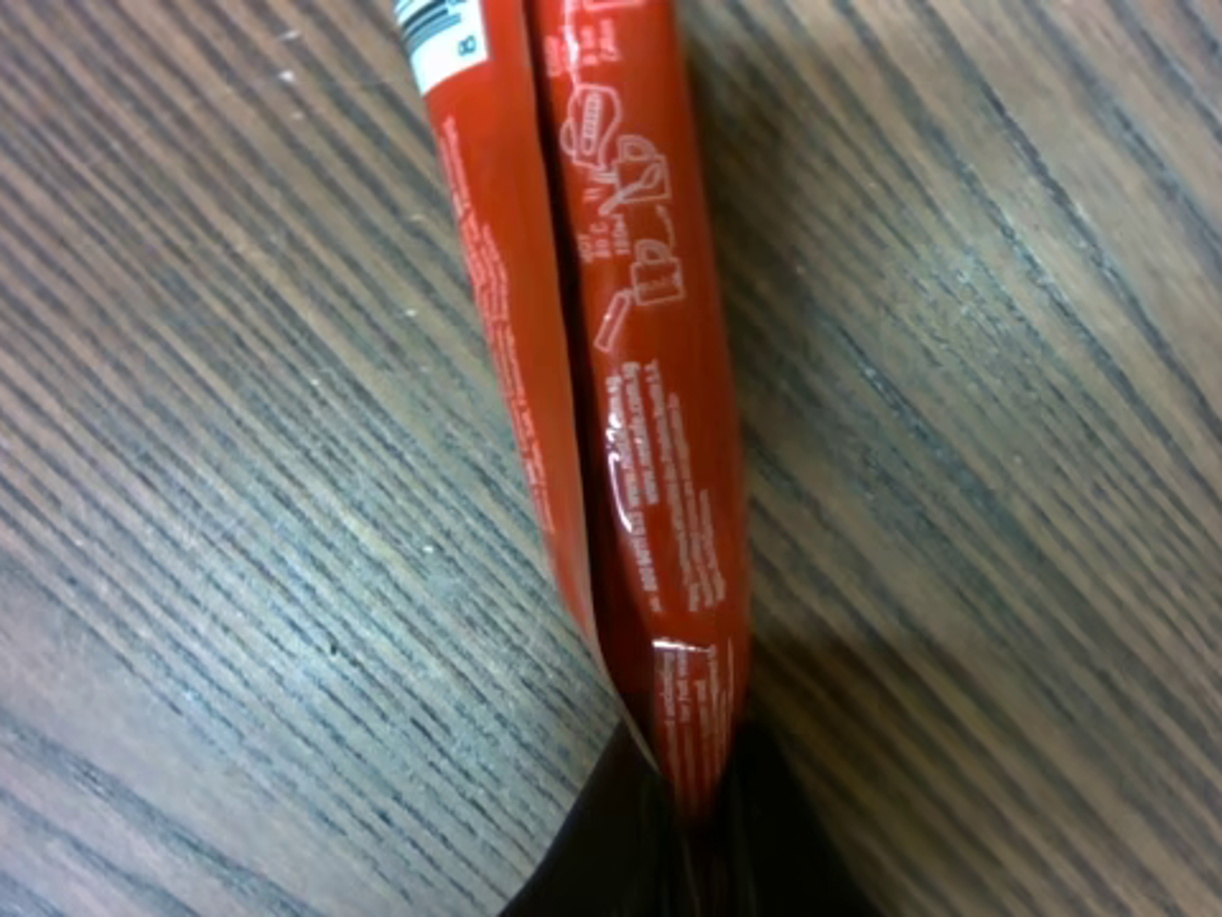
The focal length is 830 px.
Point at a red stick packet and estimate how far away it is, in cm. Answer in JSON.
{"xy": [566, 126], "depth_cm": 7.2}
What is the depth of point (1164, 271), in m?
0.086
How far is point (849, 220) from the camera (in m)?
0.086
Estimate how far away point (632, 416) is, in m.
0.075
